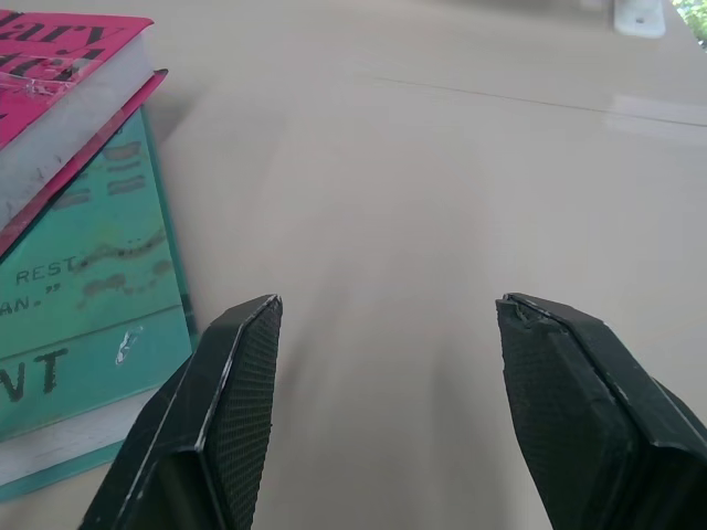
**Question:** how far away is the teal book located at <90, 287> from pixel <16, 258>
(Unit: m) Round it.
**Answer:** 0.04 m

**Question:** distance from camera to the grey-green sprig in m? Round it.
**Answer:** There isn't a grey-green sprig in this view.

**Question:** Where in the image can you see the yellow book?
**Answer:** I can't find the yellow book in this picture.

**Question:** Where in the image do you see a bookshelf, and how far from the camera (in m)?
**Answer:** This photo doesn't show any bookshelf.

